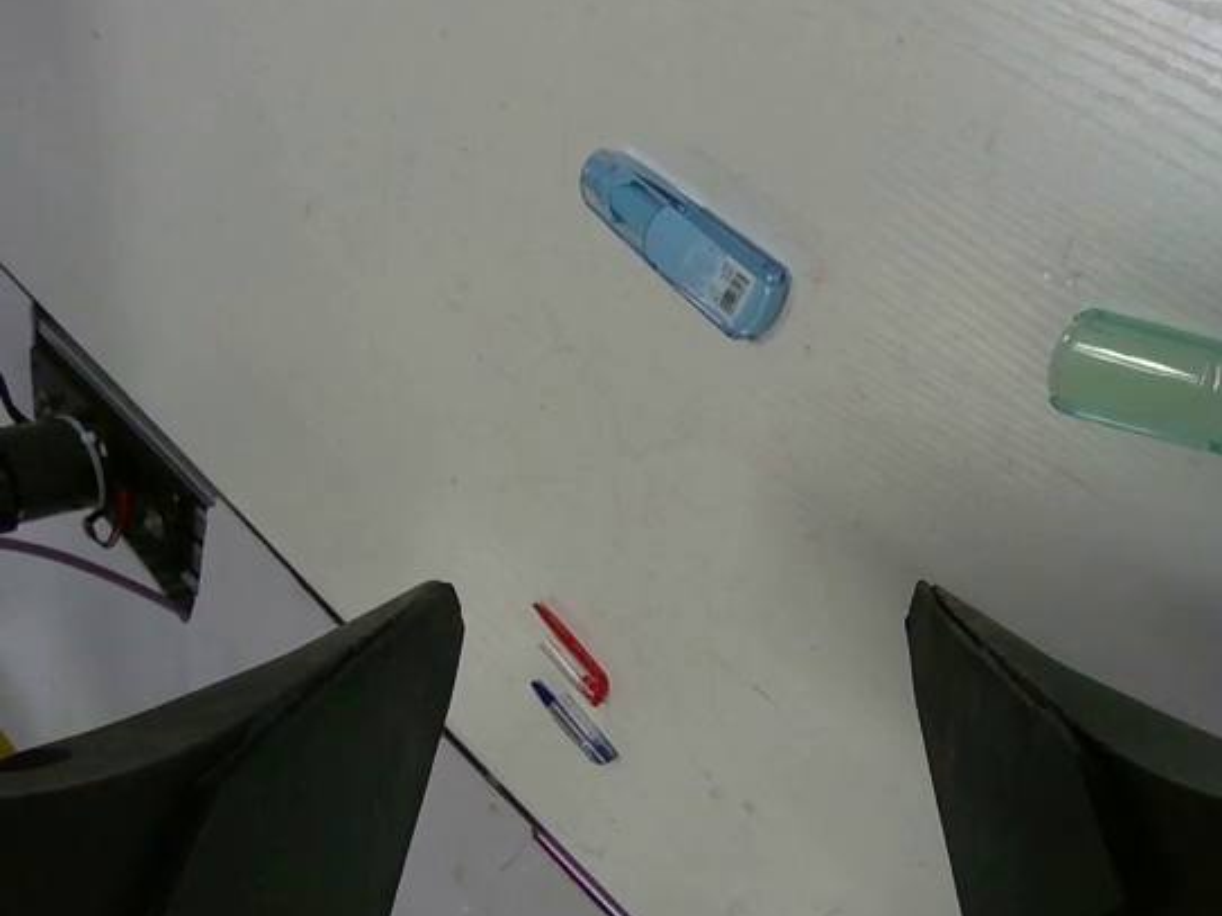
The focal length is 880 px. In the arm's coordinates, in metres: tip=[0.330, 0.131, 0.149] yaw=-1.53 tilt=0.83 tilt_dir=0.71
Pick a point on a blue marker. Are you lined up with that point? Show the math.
Blue marker: pixel (723, 273)
Where the gripper would land if lowered straight down: (962, 459)
Gap right in the image: about -0.075 m
Gap up in the image: about 0.052 m
Image right, in the arm's axes = (cos(yaw), sin(yaw)) = (cos(-1.53), sin(-1.53)) = (0.041, -0.999)
Image up, in the arm's axes = (-sin(yaw), cos(yaw)) = (0.999, 0.041)
Move = gap right * image right + gap up * image up = -0.075 * (0.041, -0.999) + 0.052 * (0.999, 0.041) = (0.049, 0.077) m
Goal = tip + move = (0.330, 0.131) + (0.049, 0.077) = (0.379, 0.208) m
Distance to move = sqrt(0.049^2 + 0.077^2) = 0.091 m
Lined up (within 0.02 m)? 0.091 >= 0.02, so no
